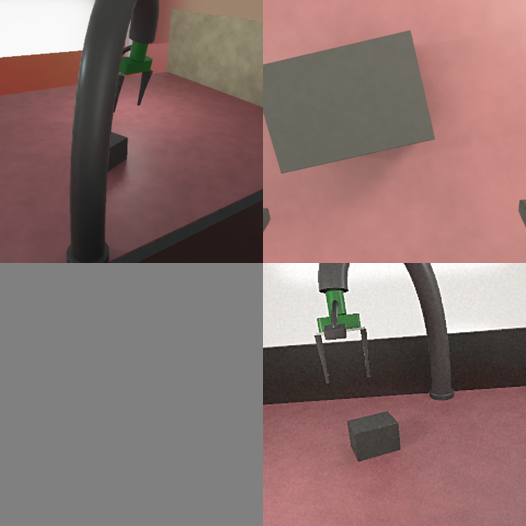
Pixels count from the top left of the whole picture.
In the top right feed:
Input: How far does the hand have to reach forward to get level with the box located at (344, 102)?
A) 2.1 inches B) 1.0 inches C) 4.5 inches
Output: C) 4.5 inches
Input: For the box located at (344, 102), what's the left/right correction for the gripper?
A) left 1.7 inches B) right 1.7 inches
Output: A) left 1.7 inches
Input: Which vertical adjustment, up or down in the camera picture, aims the jaws straight at the box located at (344, 102)?
A) up B) down
Output: A) up
